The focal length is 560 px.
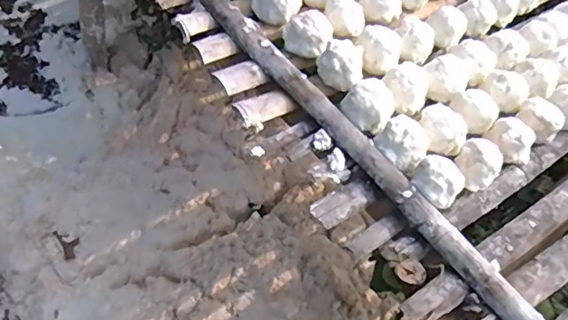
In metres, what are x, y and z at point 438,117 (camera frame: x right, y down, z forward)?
(0.231, -0.065, 0.849)

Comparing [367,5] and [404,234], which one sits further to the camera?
[367,5]

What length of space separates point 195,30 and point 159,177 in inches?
22.81

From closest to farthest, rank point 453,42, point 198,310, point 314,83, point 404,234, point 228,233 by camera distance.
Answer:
point 404,234
point 314,83
point 453,42
point 198,310
point 228,233

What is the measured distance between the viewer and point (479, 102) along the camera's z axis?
88.6 centimetres

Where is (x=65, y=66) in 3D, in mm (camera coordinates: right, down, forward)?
(-728, -311, 1815)

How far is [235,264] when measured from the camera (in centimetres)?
129.2

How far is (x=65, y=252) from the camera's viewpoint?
1324 millimetres

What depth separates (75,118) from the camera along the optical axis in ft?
5.554

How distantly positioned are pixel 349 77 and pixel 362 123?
81mm

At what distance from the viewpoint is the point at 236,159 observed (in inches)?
57.78

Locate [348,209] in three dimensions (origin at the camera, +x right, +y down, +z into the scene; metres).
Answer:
(0.086, 0.066, 0.759)

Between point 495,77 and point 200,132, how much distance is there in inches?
32.30

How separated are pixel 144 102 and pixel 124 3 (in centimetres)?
50.6

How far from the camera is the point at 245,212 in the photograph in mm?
1398

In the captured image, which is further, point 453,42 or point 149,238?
point 149,238

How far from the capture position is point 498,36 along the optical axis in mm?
989

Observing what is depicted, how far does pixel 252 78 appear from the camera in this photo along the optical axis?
2.849ft

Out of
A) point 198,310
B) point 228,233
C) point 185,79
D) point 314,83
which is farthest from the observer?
point 185,79

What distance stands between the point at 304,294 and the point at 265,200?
27.3 centimetres

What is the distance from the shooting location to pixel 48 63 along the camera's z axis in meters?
1.809

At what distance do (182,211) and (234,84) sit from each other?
23.14 inches
